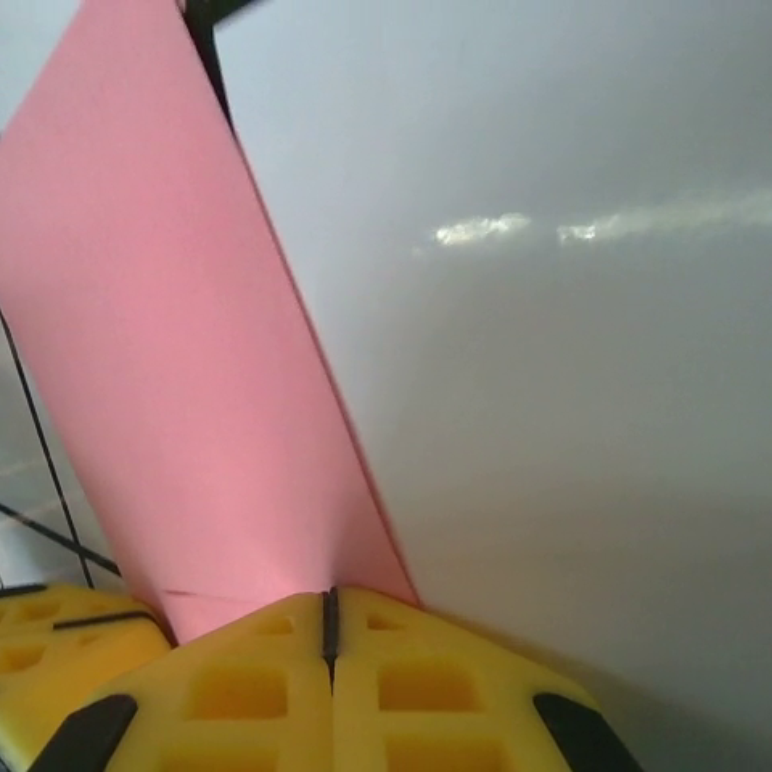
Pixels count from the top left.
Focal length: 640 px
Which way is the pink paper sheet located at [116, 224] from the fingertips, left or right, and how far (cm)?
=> Left 3.6 cm
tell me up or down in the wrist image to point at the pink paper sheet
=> Up
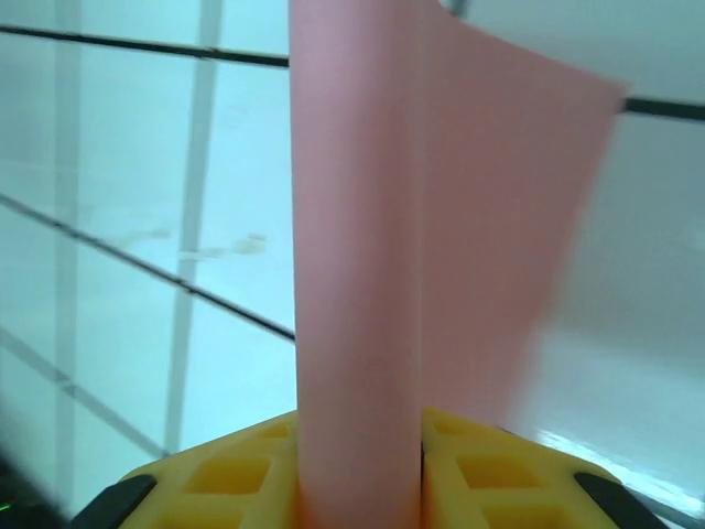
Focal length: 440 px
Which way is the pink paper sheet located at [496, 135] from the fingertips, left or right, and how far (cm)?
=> Right 3.9 cm
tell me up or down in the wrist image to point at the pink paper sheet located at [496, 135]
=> Up
